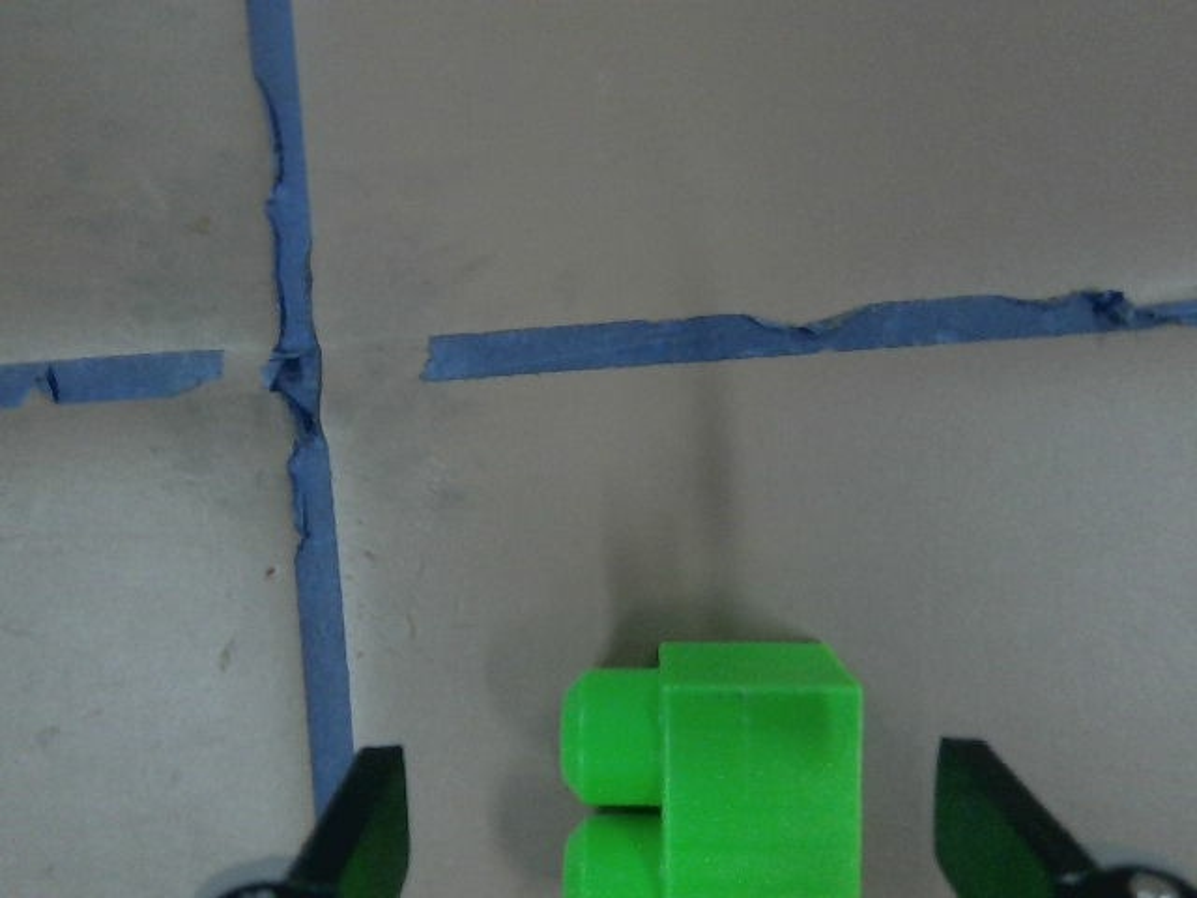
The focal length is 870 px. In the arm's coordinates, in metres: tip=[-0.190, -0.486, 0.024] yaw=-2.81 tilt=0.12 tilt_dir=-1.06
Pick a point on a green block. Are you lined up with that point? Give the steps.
Green block: pixel (730, 743)
Going straight down, the gripper lands at: (665, 753)
Offset right in the picture ≈ 0.013 m
Offset up in the picture ≈ 0.001 m
Picture right, in the arm's axes = (cos(yaw), sin(yaw)) = (cos(-2.81), sin(-2.81)) = (-0.946, -0.326)
Picture up, in the arm's axes = (-sin(yaw), cos(yaw)) = (0.326, -0.946)
Move = offset right * picture right + offset up * picture up = 0.013 * (-0.946, -0.326) + 0.001 * (0.326, -0.946) = (-0.012, -0.005) m
New position = tip + move = (-0.190, -0.486) + (-0.012, -0.005) = (-0.202, -0.491) m
Length of the move = sqrt((-0.012)^2 + (-0.005)^2) = 0.013 m
Lined up (within 0.02 m)? 0.013 < 0.02, so yes
